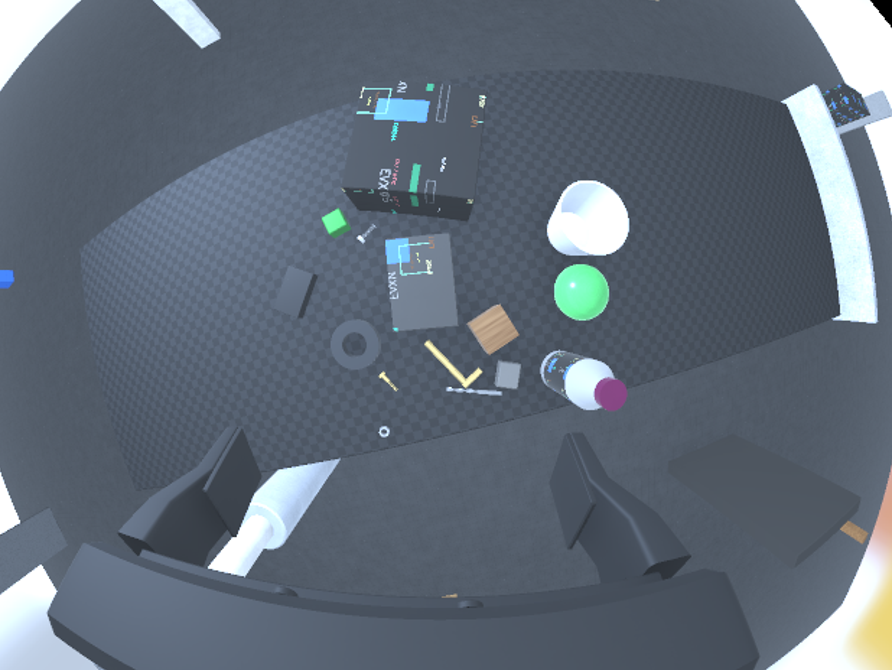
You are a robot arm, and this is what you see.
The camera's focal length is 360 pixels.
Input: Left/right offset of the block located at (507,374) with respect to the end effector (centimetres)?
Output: right 10.4 cm
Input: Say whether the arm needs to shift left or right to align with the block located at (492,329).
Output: right
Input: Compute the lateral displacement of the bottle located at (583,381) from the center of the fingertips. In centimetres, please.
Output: right 16.1 cm
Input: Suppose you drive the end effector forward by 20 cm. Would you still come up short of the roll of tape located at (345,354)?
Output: yes
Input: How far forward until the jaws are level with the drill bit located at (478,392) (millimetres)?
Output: 307 mm
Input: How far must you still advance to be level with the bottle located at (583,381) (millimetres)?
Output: 205 mm
